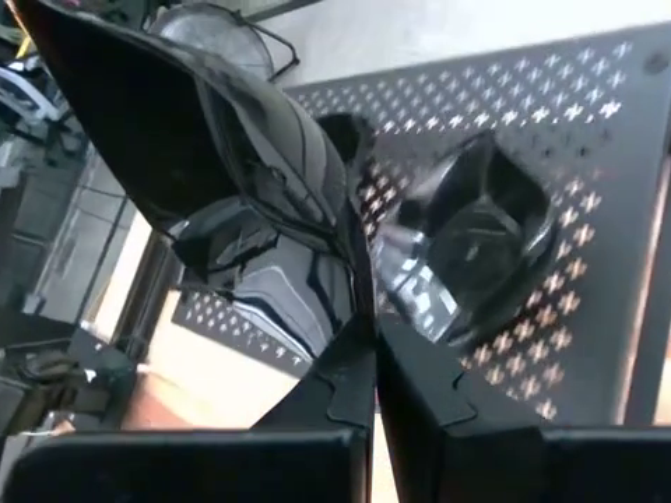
What is the depth value of point (130,261)? [centimetres] Number only. Answer: 73.0
What is the depth value of point (56,479)? [centimetres] Number only. Answer: 3.5
What is the depth value of point (31,336)? [centimetres] Number only. Answer: 90.7
What is the depth value of point (24,64)? [centimetres] Number only. Answer: 252.1
